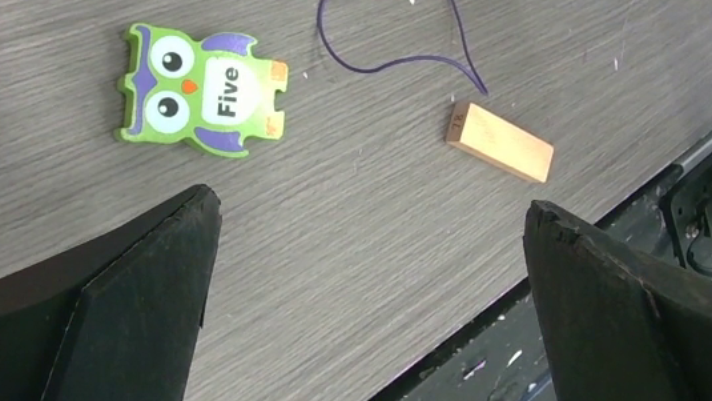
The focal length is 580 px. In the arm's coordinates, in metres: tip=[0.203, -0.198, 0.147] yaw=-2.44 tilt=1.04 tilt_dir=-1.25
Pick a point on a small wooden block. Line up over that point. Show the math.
Small wooden block: pixel (486, 136)
Going straight down, the gripper lands at: (215, 192)
Error right in the picture ≈ 0.154 m
Error up in the picture ≈ 0.030 m
Picture right, in the arm's axes = (cos(yaw), sin(yaw)) = (cos(-2.44), sin(-2.44)) = (-0.764, -0.645)
Picture up, in the arm's axes = (-sin(yaw), cos(yaw)) = (0.645, -0.764)
Move = error right · picture right + error up · picture up = 0.154 · (-0.764, -0.645) + 0.030 · (0.645, -0.764) = (-0.098, -0.122) m
New position = tip + move = (0.203, -0.198) + (-0.098, -0.122) = (0.105, -0.320) m
Distance to move = √((-0.098)² + (-0.122)²) = 0.156 m
Lined up before moving (within 0.02 m)? 0.156 ≥ 0.02, so no
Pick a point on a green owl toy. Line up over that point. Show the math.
Green owl toy: pixel (200, 89)
Going straight down, the gripper lands at: (215, 192)
Error right in the picture ≈ -0.013 m
Error up in the picture ≈ 0.044 m
Picture right, in the arm's axes = (cos(yaw), sin(yaw)) = (cos(-2.44), sin(-2.44)) = (-0.764, -0.645)
Picture up, in the arm's axes = (-sin(yaw), cos(yaw)) = (0.645, -0.764)
Move = error right · picture right + error up · picture up = -0.013 · (-0.764, -0.645) + 0.044 · (0.645, -0.764) = (0.038, -0.025) m
New position = tip + move = (0.203, -0.198) + (0.038, -0.025) = (0.241, -0.223) m
Distance to move = √(0.038² + (-0.025)²) = 0.045 m
Lined up before moving (within 0.02 m)? 0.045 ≥ 0.02, so no
